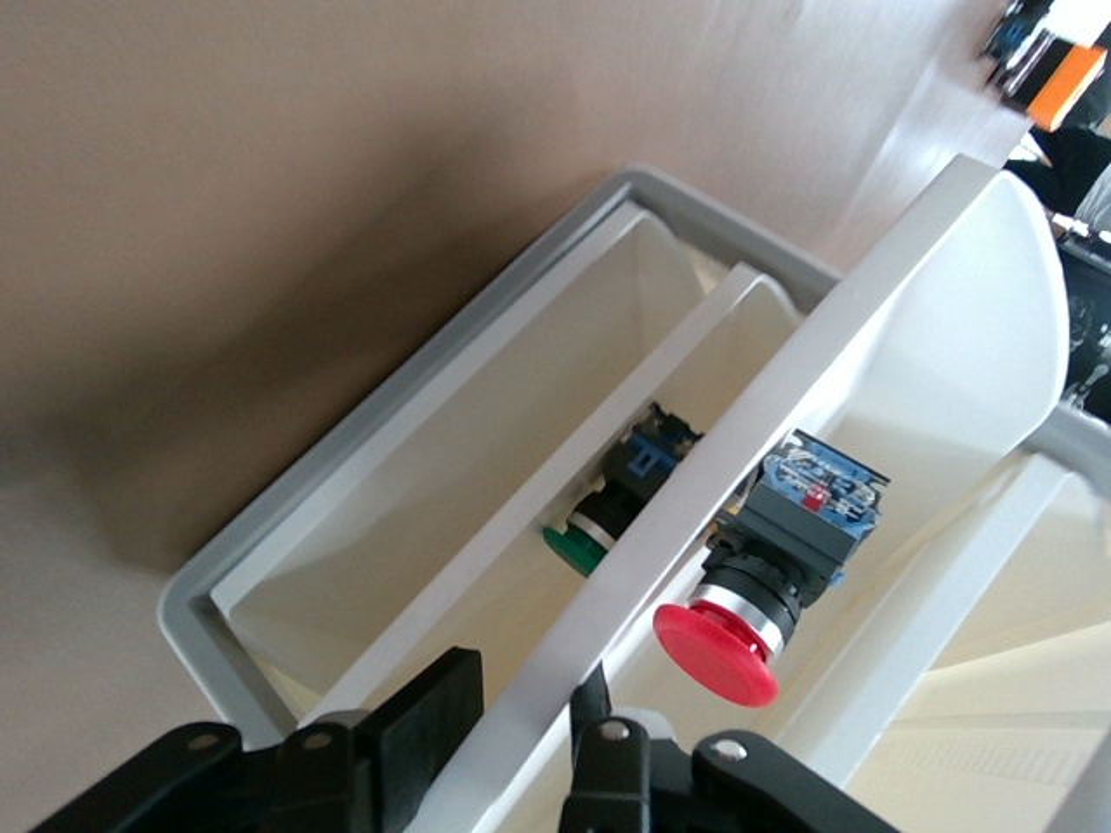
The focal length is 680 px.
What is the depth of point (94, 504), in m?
0.221
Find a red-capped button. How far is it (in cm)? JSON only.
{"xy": [712, 642], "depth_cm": 16.5}
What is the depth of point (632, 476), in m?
0.281
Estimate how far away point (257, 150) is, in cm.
18.6
